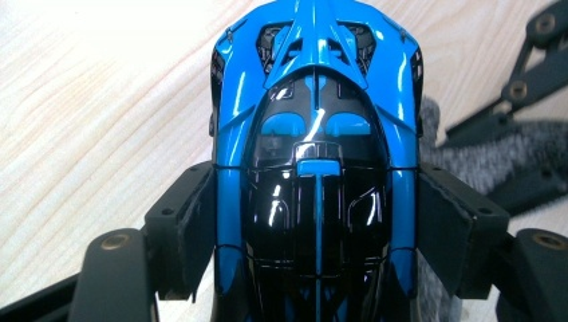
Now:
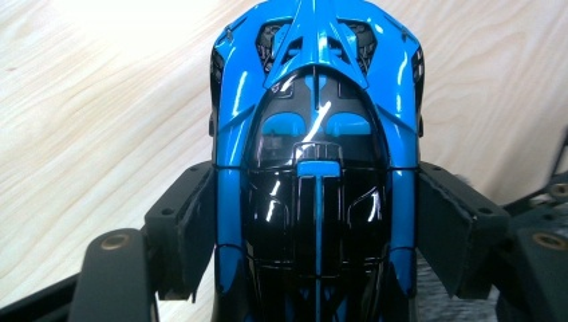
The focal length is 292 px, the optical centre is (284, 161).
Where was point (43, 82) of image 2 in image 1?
out of view
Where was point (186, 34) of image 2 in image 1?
[143, 21]
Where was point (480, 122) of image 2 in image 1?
[453, 87]
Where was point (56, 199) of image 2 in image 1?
[20, 200]
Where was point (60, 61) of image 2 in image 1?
[13, 59]
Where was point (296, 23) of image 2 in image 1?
moved
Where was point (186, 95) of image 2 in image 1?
[146, 85]
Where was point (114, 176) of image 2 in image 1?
[78, 172]
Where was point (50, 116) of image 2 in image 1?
[7, 117]
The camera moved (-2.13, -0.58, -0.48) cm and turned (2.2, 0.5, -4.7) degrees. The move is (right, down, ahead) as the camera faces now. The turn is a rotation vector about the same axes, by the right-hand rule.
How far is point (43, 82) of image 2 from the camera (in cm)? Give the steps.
Match in image 1: out of view, so can't triangulate
Depth by eye: about 18.6 cm
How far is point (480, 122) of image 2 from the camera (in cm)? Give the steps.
Match in image 1: (453, 87)
Lens distortion: small
Corrected for the turn = (453, 87) rotated by (-2.2, -0.5, 4.7) degrees = (453, 113)
Shift in x = 453 - 480 = -27 px
Pixels from centre = 453 - 284 = 169 px
Depth = (focal length * move right - pixels from centre * move ahead) / shift = (292 * (-2.13) - 169 * (-0.48)) / (-27) = (-621.96 - (-81.12)) / (-27) = -540.84 / (-27) = 20.0 cm
